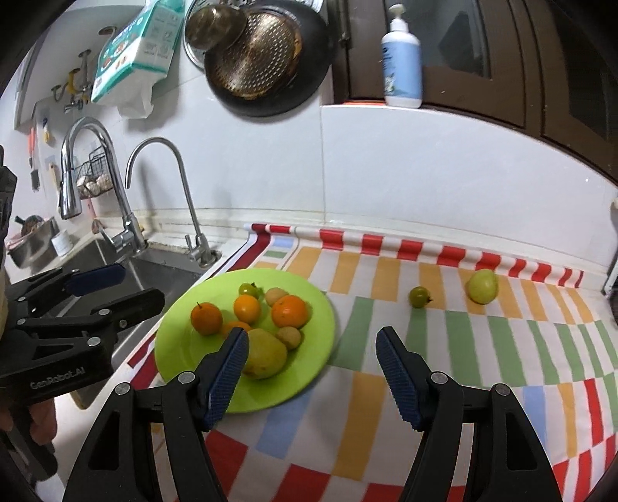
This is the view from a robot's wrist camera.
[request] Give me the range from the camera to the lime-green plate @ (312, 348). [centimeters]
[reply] 23.6 centimeters
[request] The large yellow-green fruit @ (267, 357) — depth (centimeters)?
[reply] 20.0 centimeters
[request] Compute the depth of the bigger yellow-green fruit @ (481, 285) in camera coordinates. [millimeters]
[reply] 268 millimeters
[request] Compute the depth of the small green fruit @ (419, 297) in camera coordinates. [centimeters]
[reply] 28.3 centimeters
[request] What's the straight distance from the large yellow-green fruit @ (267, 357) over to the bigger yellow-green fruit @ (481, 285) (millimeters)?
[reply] 288 millimeters
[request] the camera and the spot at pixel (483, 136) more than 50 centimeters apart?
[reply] no
